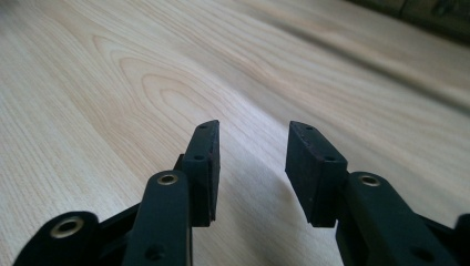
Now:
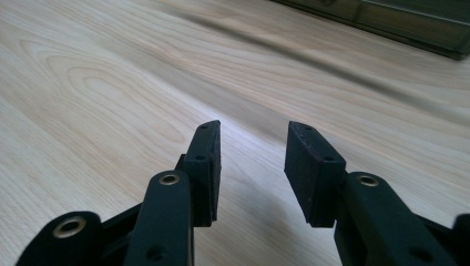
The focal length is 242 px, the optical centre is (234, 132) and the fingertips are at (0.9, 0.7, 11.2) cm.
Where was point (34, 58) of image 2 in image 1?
[107, 58]
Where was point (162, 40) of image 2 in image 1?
[252, 52]
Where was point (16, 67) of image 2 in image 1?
[87, 66]
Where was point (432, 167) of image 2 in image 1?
out of view
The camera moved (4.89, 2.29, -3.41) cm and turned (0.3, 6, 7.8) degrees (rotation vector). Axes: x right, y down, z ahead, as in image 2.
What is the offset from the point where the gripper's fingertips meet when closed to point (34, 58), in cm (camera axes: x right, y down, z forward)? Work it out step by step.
In image 1: (107, 58)
Lens distortion: small
With the camera's turn undone = (107, 58) rotated by (-0.3, -6, -7.8) degrees = (63, 75)
Shift in x = 63 - 34 = 29 px
Pixels from centre = 63 - 234 = -171 px
Depth = (focal length * move right - pixels from centre * move ahead) / shift = (242 * 4.89 - (-171) * (-3.41)) / 29 = (1183.38 - 583.11) / 29 = 600.27 / 29 = 20.7 cm
Right of the camera ~ -17.3 cm
Down from the camera ~ -6.4 cm
Offset = (right, down, depth) - fingertips = (-17.3, -6.4, 20.7) - (0.9, 0.7, 11.2) = (-18.2, -7.1, 9.5) cm
Between the fingers? no
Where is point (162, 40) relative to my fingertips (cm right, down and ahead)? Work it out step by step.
In image 1: (252, 52)
Lens distortion: small
With the camera's turn undone = (252, 52) rotated by (-0.3, -6, -7.8) degrees = (216, 53)
Shift in x = 216 - 162 = 54 px
Pixels from centre = 216 - 234 = -18 px
Depth = (focal length * move right - pixels from centre * move ahead) / shift = (242 * 4.89 - (-18) * (-3.41)) / 54 = (1183.38 - 61.38) / 54 = 1122 / 54 = 20.8 cm
Right of the camera = (x - centre x) * depth / focal length = (162 - 234) * 20.8 / 242 = -6.2 cm
Down from the camera = (y - centre y) * depth / focal length = (40 - 132) * 20.8 / 242 = -7.9 cm
Offset = (right, down, depth) - fingertips = (-6.2, -7.9, 20.8) - (0.9, 0.7, 11.2) = (-7.1, -8.6, 9.6) cm
Between the fingers? no
